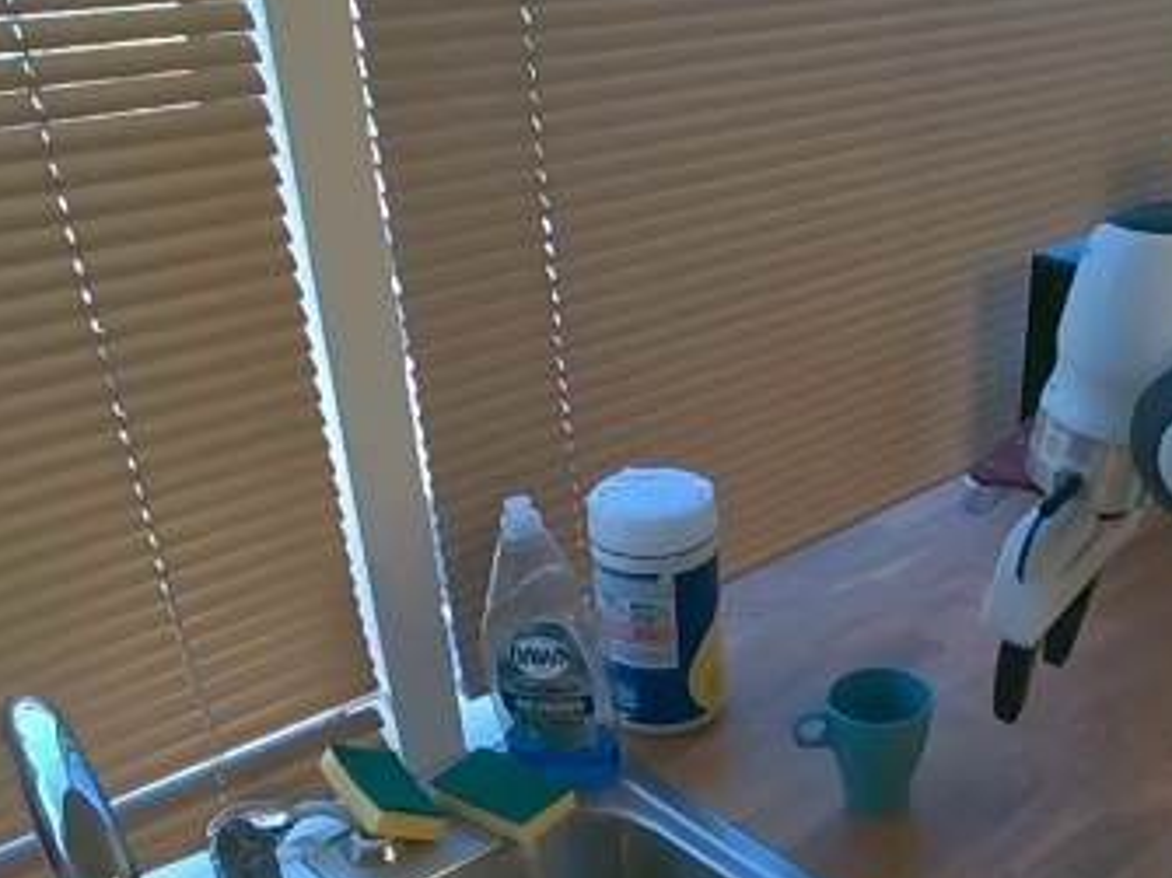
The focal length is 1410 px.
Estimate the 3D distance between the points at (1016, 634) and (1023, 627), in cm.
0.8
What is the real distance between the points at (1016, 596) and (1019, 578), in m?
0.012
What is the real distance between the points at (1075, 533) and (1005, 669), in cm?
12.4
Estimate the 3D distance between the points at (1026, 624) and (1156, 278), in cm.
21.6
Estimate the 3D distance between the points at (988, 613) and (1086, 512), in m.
0.087
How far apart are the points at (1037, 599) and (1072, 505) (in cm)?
6.8
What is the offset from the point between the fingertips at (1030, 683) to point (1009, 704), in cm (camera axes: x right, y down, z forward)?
-2.3, 1.3, -4.5
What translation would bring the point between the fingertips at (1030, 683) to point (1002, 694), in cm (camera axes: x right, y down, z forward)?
-2.8, 0.6, -4.7
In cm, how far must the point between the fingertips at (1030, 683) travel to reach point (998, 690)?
5.6
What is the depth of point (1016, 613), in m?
0.867
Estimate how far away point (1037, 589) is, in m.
0.853
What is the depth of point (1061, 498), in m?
0.853
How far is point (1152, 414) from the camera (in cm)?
74.4
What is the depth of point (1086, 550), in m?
0.906
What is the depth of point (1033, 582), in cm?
85.3
